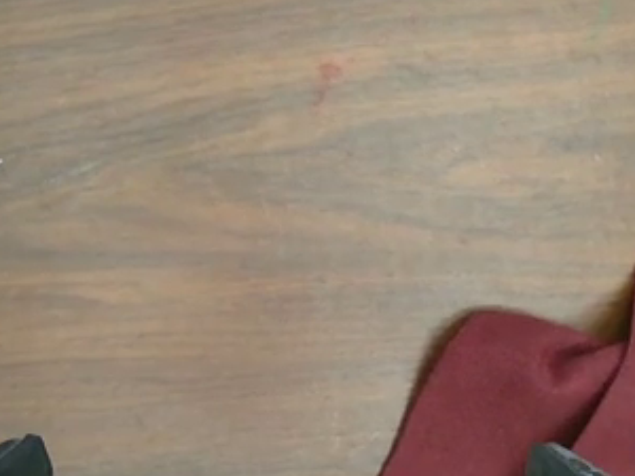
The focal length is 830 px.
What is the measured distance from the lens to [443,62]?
1.163 ft

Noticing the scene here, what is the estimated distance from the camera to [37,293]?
33.4 cm

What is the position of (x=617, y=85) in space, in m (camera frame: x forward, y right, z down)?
(0.365, 0.131, -0.066)

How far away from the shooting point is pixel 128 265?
33.9 cm

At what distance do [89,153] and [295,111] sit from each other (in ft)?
0.277

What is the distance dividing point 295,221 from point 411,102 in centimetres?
7.0

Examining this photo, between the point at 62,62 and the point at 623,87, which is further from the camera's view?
the point at 623,87

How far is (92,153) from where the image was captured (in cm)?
33.6

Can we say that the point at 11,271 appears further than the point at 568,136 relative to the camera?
No

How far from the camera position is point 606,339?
36.9 centimetres

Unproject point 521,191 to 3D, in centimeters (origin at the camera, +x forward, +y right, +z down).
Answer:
(36.1, 8.9, -2.0)

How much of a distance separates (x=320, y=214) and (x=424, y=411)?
97 mm

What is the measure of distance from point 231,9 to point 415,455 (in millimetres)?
203

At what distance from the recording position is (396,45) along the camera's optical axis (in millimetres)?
352

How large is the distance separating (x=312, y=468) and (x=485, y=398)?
8.3 cm

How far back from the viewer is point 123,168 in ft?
1.108

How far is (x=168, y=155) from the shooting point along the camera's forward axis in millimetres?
340

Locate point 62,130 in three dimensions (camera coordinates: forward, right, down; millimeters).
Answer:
(334, -101, -42)

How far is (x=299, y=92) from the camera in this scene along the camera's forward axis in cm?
34.7

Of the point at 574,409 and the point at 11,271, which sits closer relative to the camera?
the point at 11,271

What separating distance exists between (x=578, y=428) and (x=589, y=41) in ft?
0.549
